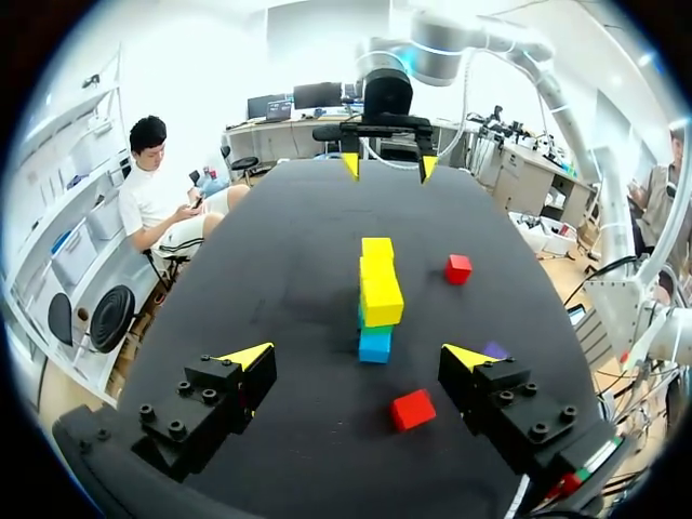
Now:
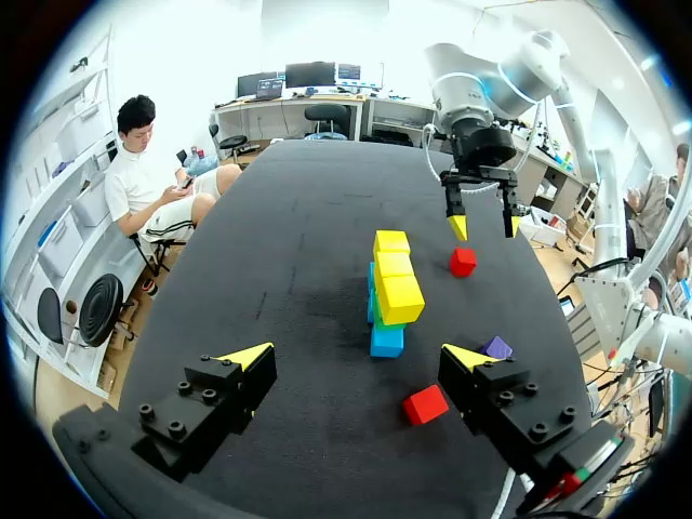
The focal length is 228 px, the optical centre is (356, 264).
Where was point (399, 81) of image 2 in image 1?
hidden
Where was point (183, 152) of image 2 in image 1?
[195, 173]
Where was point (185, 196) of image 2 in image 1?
[197, 215]
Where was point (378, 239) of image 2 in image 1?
[363, 245]
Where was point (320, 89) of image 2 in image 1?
[328, 110]
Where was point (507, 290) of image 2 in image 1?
[506, 295]
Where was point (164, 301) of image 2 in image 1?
[170, 309]
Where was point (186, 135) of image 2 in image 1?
[199, 156]
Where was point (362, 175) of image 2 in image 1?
[362, 191]
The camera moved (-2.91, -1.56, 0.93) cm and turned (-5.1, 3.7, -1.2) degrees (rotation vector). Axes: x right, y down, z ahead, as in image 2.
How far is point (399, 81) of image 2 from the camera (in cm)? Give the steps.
Match in image 1: hidden, so can't triangulate
Depth ≈ 207.6 cm
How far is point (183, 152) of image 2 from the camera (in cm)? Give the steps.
Match in image 1: (195, 173)
Lens distortion: too large to triangulate
Depth ≈ 154.4 cm
